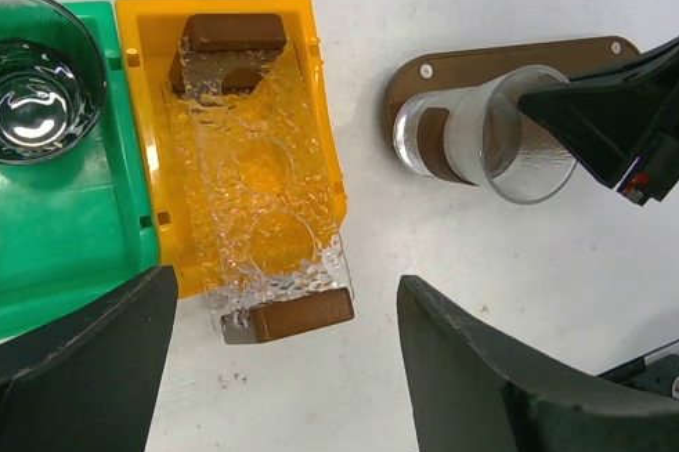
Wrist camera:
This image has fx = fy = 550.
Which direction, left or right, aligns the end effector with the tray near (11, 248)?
left
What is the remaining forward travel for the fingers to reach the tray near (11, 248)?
Still 12.1 cm.
